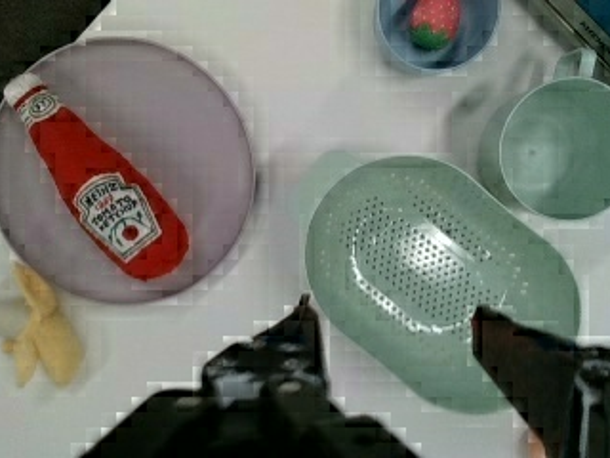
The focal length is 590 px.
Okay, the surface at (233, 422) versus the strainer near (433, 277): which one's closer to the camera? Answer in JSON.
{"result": "surface at (233, 422)"}
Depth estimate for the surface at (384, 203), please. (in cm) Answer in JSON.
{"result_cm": 55.3}
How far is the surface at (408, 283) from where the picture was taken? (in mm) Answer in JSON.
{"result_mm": 558}
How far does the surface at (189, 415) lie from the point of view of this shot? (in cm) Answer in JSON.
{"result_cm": 9.9}
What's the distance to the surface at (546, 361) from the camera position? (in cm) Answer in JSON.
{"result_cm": 14.2}
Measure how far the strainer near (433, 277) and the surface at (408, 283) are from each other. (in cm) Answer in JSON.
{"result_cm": 2.4}
